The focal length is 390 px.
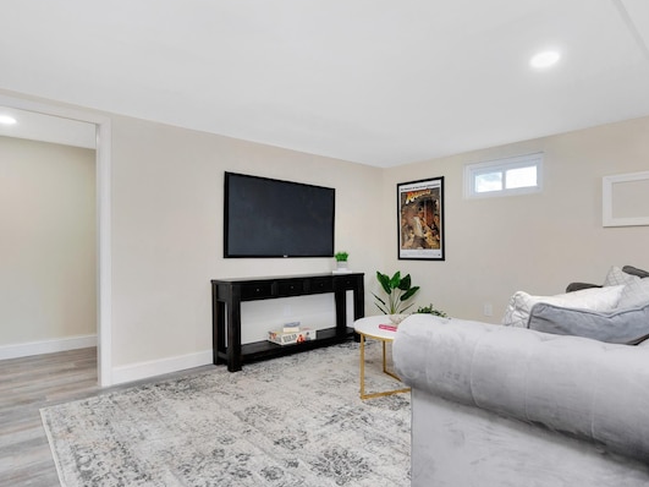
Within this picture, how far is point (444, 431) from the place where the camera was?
1.47 metres

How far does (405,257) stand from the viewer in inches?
207

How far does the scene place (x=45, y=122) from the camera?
3.48 metres

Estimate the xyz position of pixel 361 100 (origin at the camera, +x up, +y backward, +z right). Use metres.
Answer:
(1.12, -3.06, 0.29)

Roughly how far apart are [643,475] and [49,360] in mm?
4602

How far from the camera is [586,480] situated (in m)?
1.13

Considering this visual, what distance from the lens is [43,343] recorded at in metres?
4.09

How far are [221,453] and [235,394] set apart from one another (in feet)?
2.80

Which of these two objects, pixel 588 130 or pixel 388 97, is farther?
pixel 588 130

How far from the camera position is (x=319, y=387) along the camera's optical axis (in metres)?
3.04

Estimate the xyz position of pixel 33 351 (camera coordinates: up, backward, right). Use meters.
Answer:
(-1.15, -4.03, -3.08)

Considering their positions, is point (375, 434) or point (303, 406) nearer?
point (375, 434)

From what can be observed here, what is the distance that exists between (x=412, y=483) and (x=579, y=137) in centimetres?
366

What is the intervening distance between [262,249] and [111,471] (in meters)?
2.55

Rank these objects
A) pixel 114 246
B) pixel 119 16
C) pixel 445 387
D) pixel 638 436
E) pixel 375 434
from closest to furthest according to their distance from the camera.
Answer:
pixel 638 436
pixel 445 387
pixel 119 16
pixel 375 434
pixel 114 246

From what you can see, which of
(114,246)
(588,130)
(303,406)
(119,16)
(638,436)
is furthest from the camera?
(588,130)

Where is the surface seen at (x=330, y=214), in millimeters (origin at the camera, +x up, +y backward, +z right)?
(357, -4836, 72)

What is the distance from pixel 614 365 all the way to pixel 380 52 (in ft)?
6.38

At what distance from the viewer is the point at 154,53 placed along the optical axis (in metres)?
2.25

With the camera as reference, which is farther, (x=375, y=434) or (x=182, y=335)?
(x=182, y=335)

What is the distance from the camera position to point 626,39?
2.18m

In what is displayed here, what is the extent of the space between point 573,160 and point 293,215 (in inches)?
113

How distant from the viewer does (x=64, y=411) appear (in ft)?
8.43
